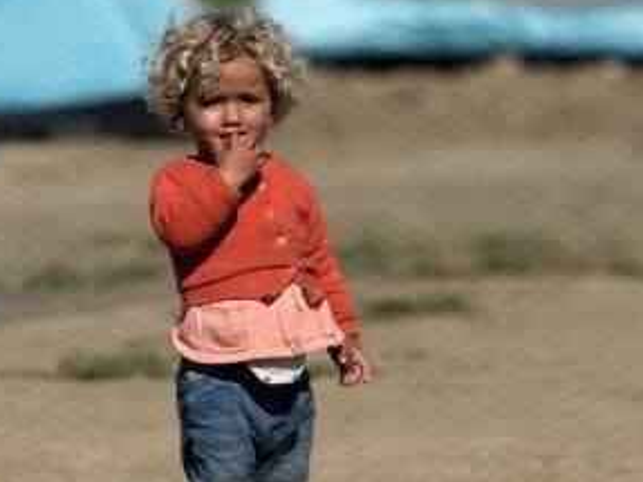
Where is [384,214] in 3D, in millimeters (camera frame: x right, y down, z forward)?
(295, -126, 24616)

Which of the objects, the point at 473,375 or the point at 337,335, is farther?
the point at 473,375

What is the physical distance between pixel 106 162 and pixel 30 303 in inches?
367

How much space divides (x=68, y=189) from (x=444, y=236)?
4.34 meters

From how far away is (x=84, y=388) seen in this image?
619 inches

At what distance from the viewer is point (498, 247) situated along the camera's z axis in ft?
71.7

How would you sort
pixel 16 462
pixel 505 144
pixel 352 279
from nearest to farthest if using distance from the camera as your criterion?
1. pixel 16 462
2. pixel 352 279
3. pixel 505 144

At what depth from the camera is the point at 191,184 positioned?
953cm

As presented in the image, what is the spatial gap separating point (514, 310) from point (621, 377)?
8.76ft

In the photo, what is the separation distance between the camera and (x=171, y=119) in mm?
9879

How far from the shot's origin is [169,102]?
9730mm

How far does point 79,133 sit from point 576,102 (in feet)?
12.0

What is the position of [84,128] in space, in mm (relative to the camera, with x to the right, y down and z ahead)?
(-1354, -639, 29839)

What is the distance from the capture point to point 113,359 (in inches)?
644

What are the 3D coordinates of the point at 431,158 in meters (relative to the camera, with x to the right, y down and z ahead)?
(0.61, -0.46, 28.98)

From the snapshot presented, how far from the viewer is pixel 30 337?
1777cm

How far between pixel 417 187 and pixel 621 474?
13236mm

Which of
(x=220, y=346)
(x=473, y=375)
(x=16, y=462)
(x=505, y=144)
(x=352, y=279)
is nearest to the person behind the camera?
(x=220, y=346)

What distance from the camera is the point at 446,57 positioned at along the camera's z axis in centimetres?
3423

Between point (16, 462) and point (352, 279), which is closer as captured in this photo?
point (16, 462)

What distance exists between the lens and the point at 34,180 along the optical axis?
27.7 metres

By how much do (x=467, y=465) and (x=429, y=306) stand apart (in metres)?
5.28

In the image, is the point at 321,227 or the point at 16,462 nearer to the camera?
the point at 321,227
